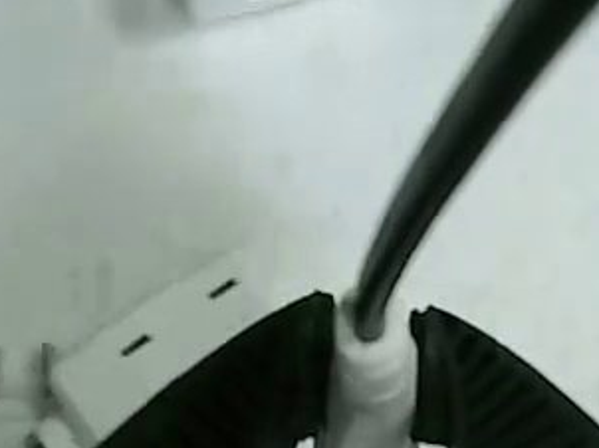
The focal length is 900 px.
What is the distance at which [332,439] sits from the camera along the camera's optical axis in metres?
0.128

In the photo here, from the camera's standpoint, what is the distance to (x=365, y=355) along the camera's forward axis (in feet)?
0.395

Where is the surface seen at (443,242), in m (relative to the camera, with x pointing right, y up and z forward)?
(0.036, -0.005, 0.225)

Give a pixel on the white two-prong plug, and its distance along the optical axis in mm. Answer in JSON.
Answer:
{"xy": [365, 425], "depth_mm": 125}

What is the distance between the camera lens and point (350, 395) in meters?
0.123

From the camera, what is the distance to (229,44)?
0.811 ft

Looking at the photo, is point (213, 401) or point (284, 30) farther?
point (284, 30)

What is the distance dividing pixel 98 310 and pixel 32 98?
63 millimetres

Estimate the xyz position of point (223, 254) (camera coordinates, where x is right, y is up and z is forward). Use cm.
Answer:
(-1.9, -0.8, 22.9)

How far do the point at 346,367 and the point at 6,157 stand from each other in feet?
0.500

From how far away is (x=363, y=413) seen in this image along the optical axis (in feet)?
0.406

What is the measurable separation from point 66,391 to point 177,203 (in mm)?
55

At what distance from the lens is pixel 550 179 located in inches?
8.95

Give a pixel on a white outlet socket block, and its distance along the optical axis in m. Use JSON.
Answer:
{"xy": [151, 328], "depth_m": 0.210}

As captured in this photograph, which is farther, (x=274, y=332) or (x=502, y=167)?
(x=502, y=167)

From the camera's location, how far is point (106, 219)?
23.6 cm

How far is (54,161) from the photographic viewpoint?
243 mm

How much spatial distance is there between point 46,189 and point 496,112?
183 mm

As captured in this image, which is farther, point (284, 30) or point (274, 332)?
point (284, 30)
